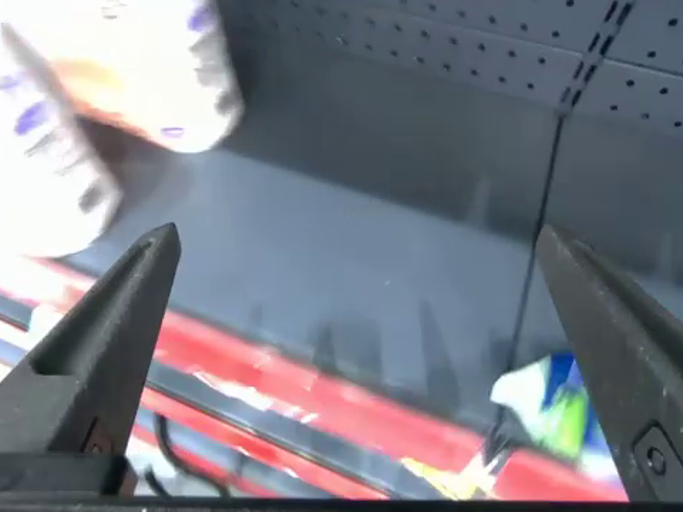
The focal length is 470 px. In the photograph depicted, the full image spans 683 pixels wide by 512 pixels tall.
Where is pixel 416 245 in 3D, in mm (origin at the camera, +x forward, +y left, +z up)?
(326, -50, 7)

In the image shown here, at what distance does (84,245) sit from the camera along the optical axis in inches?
12.76

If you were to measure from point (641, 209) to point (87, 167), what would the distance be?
386 mm

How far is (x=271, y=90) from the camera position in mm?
416

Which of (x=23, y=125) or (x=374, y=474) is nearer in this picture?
(x=23, y=125)

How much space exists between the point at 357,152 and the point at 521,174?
0.414 feet

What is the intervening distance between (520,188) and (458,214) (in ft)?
0.177

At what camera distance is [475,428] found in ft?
0.855

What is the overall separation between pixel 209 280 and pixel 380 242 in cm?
11.9

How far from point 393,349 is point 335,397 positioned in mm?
45

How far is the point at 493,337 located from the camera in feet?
0.950

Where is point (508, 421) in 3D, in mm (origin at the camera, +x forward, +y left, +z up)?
(260, -90, -90)

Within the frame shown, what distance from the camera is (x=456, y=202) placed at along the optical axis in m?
0.348

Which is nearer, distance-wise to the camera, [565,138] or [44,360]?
[44,360]

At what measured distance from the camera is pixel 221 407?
2.191 feet

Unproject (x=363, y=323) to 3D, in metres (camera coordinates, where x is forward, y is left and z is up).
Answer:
(0.294, -0.013, -0.042)

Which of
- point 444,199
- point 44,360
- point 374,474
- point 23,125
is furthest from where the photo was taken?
point 374,474

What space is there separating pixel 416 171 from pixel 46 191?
0.834 feet

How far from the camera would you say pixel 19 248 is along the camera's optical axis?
318 millimetres

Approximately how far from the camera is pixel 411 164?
0.369m

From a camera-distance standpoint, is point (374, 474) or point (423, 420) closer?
point (423, 420)

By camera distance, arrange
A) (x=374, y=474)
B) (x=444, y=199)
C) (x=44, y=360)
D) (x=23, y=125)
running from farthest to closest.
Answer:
(x=374, y=474), (x=444, y=199), (x=23, y=125), (x=44, y=360)

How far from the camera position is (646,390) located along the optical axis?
3.41 inches
